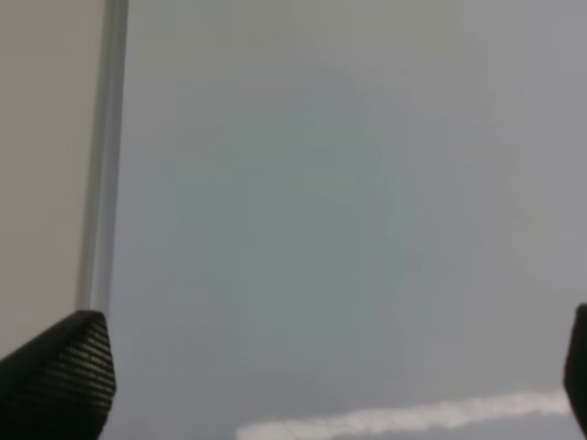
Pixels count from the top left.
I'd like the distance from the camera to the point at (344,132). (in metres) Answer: Around 0.465 metres.
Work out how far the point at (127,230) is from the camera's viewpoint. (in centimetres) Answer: The point at (127,230) sits about 43.7 centimetres away.
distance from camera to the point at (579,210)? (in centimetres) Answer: Depth: 44.1 centimetres.
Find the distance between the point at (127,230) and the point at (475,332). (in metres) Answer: roughly 0.274 metres
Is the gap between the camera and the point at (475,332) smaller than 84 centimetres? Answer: Yes
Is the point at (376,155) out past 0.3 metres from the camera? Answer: Yes
